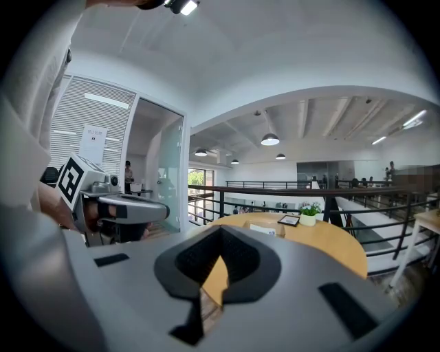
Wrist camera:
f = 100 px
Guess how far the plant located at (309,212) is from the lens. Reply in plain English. Close to 1.9ft.
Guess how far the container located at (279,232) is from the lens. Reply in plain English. Close to 1.4ft.
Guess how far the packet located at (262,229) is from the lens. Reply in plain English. Close to 1.6ft.
